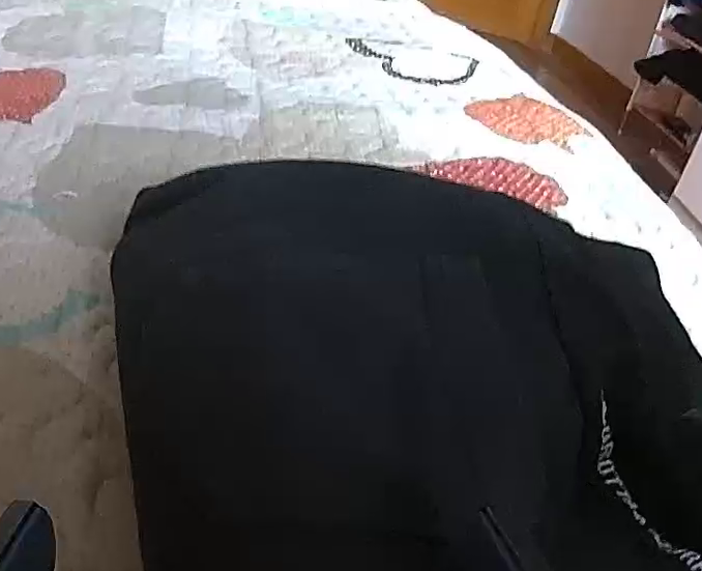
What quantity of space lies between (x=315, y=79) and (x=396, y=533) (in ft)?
1.189

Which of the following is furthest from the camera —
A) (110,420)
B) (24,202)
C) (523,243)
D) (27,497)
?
(24,202)

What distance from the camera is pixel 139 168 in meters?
0.295

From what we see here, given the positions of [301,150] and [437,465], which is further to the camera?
[301,150]

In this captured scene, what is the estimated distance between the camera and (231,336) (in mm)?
154

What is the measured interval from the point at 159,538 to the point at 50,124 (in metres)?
0.275

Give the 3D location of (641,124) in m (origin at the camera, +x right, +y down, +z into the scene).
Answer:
(1.102, -0.618, 2.187)

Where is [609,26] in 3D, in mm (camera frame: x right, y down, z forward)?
(1216, -1204, 2622)

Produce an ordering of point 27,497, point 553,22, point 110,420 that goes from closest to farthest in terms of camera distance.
point 27,497 < point 110,420 < point 553,22

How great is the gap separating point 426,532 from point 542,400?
5.7 cm

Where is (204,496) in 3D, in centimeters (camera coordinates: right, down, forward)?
(-2.9, 4.2, 12.1)

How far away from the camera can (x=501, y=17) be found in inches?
116.52

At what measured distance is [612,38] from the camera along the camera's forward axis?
261.2 centimetres

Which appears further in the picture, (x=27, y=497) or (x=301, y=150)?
(x=301, y=150)

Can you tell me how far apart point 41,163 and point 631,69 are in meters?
2.757

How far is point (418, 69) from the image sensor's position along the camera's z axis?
0.486m

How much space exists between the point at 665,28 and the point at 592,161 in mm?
2017

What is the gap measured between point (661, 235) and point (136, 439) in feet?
1.133

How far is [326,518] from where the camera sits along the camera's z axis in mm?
120

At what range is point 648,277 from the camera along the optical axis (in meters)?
0.221

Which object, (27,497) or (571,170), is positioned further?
(571,170)

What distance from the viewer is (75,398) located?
178 millimetres

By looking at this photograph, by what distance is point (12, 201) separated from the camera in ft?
0.831
